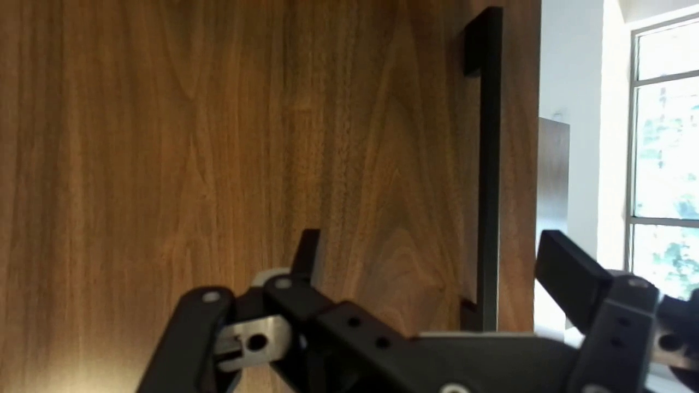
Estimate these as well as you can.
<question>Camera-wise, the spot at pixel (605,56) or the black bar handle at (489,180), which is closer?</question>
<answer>the black bar handle at (489,180)</answer>
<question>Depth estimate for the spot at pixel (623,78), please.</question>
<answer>243.6 cm</answer>
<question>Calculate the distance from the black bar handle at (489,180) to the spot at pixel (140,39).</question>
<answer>21.2 cm</answer>
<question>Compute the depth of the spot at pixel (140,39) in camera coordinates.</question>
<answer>22.6 cm</answer>
